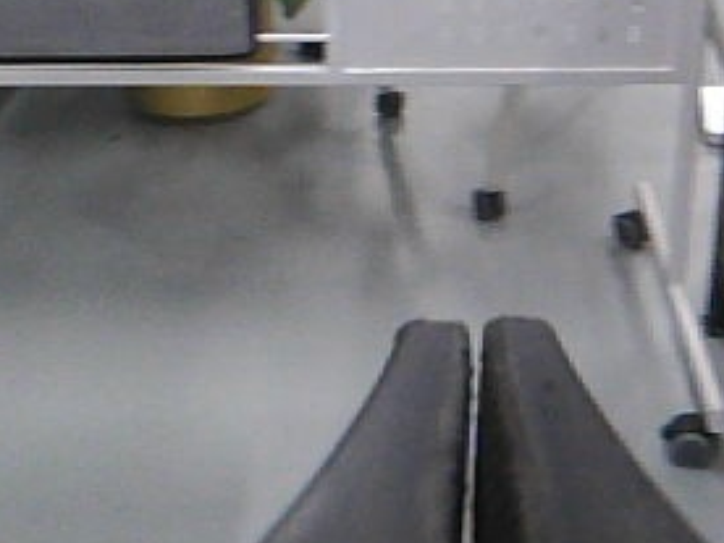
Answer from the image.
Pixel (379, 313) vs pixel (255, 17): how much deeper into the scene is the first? 0.31 m
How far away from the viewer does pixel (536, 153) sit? 2.36 m
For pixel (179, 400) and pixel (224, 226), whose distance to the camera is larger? Pixel (224, 226)
